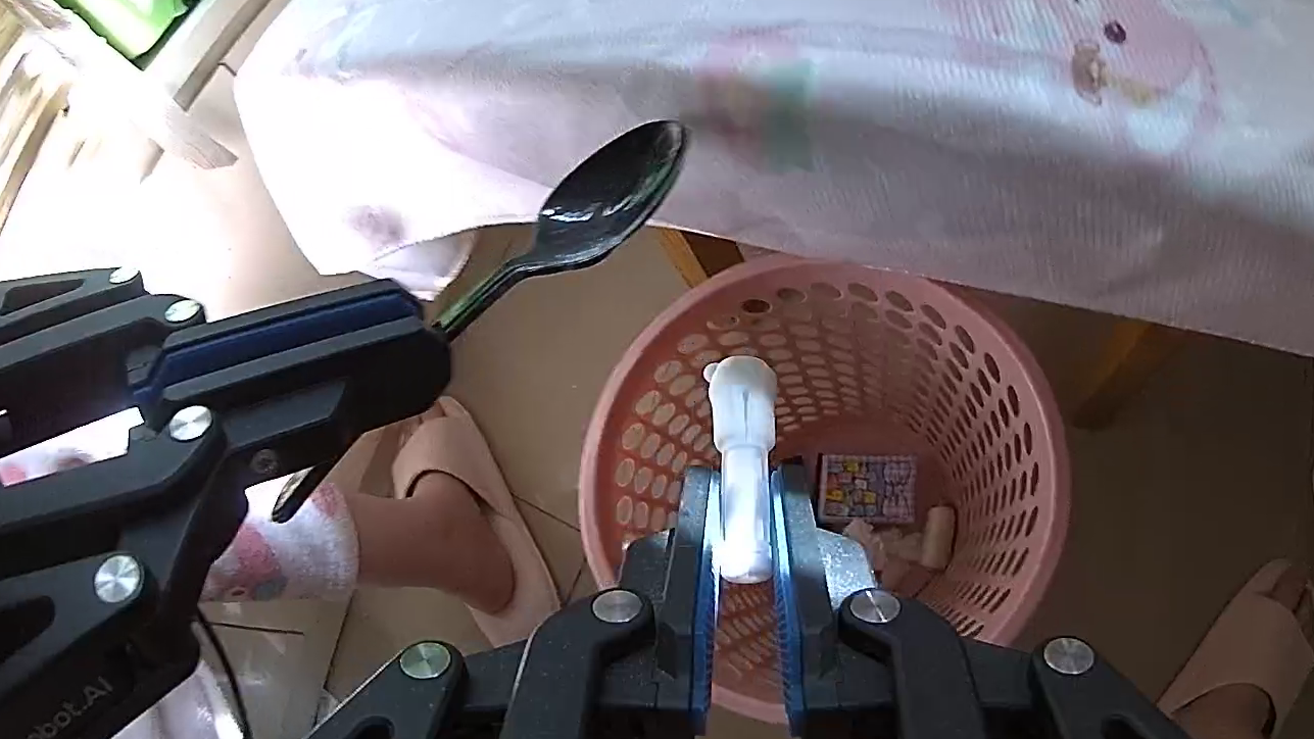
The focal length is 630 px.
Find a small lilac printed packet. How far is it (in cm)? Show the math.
Location: (870, 487)
Opposite edges: (866, 454), (866, 524)
Apparent size = 524 - 454 = 70 px
Real size ≈ 5.4 cm
Depth = focal length · real size / apparent size = 630 · 5.4 / 70 = 48.6 cm
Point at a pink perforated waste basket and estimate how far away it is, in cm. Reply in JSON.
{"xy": [1011, 410], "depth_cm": 31.1}
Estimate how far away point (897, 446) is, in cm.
48.5
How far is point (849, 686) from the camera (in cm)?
6.9
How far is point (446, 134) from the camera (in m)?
0.173
